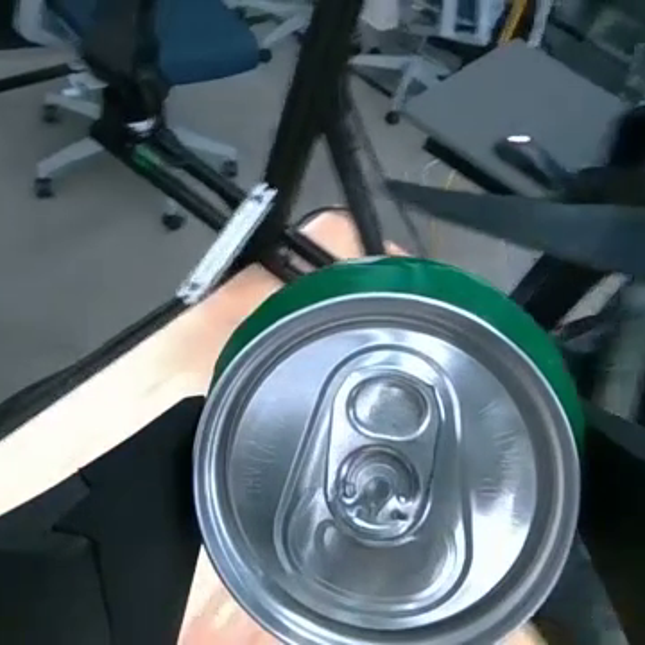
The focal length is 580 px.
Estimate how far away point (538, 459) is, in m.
0.084
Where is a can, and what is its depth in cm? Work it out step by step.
Pixel: (387, 463)
Edge pixels: (194, 451), (576, 451)
Size in pixels = 576 - 194 = 382 px
Physical size: about 5.6 cm
Depth = focal length * physical size / size in pixels = 580 * 5.6 / 382 = 8.5 cm
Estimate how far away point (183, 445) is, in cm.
8.7
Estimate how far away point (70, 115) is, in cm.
209.1
